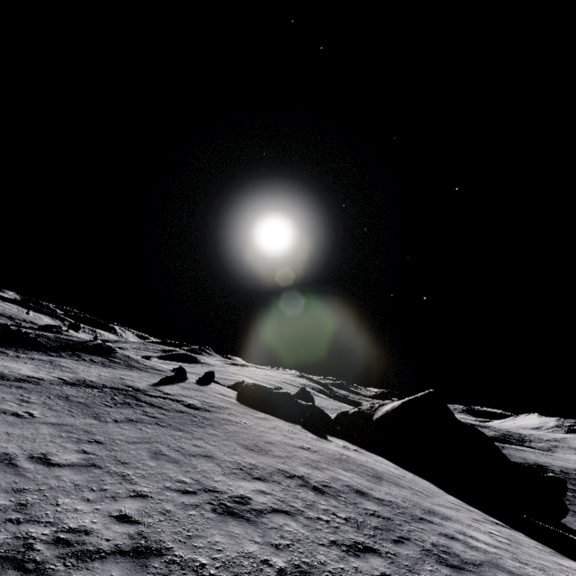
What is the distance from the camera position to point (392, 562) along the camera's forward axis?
6809 mm

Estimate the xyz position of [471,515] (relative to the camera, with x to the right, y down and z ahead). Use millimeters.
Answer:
(7924, 9832, 12461)

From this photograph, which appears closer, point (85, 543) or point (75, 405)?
point (85, 543)

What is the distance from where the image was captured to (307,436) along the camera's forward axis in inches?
717

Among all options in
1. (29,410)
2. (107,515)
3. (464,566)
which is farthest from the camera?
(29,410)

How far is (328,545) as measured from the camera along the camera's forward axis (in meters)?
6.87

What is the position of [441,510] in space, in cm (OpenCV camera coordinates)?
(624, 905, 1170)

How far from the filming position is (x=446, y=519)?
420 inches

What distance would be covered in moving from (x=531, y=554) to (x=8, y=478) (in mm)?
15575

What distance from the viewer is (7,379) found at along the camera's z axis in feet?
53.1

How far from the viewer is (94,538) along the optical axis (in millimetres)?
5441

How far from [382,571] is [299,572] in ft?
6.70

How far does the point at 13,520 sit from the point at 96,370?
2254 cm

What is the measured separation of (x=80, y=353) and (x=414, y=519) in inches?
1347

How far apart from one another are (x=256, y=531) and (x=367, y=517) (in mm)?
4070

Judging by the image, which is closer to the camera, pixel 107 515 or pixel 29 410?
pixel 107 515

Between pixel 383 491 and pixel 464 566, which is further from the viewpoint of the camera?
pixel 383 491

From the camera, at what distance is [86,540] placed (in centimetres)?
535

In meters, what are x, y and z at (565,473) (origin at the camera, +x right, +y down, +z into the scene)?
(47.03, 31.48, 48.78)

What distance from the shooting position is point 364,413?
27.8 metres

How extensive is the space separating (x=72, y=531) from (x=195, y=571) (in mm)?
2531

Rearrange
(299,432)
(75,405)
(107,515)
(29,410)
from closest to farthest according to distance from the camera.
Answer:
(107,515)
(29,410)
(75,405)
(299,432)

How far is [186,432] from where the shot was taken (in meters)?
13.4
